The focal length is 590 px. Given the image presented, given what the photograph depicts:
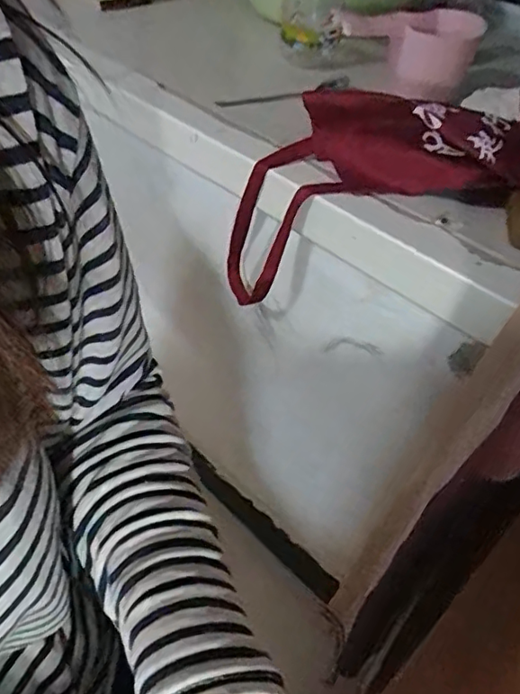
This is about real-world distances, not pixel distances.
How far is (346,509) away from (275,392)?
0.651 feet

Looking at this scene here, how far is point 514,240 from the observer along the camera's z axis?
1.778ft

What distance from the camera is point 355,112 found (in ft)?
1.808

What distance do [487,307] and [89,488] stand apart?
0.357m

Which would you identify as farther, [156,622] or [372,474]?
[372,474]

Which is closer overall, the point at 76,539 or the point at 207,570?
the point at 207,570

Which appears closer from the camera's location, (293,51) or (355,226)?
(355,226)

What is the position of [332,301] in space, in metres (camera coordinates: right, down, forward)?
(0.082, -0.051, 0.667)

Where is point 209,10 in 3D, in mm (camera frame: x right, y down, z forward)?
(-92, -608, 1068)

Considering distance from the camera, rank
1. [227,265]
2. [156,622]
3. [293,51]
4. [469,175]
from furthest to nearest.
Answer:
[293,51], [227,265], [469,175], [156,622]

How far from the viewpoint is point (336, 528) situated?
88.5 cm

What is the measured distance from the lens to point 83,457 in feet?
1.068

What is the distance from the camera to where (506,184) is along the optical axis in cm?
53.7

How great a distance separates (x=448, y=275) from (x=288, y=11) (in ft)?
1.736

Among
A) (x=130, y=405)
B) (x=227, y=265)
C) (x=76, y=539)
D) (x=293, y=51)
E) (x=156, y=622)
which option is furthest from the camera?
(x=293, y=51)

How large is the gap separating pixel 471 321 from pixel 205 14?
850mm

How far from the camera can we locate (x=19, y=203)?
0.198 meters

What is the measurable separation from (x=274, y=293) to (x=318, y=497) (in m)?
0.334

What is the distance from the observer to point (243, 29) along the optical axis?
1.017m

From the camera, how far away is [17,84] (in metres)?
0.189

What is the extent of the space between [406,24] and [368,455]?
54.3cm

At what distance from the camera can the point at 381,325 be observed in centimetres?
62.4

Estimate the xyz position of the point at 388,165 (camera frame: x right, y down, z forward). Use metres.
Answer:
(0.125, -0.177, 0.577)
